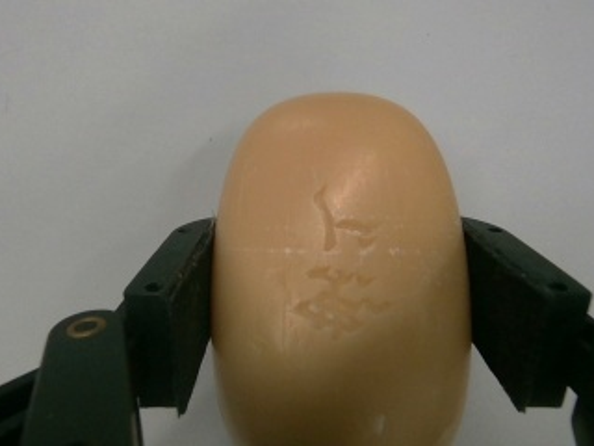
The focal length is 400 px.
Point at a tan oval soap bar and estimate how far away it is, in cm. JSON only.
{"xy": [342, 339], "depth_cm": 6.8}
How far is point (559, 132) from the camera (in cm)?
14.3
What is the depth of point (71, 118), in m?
0.150
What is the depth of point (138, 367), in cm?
6.6
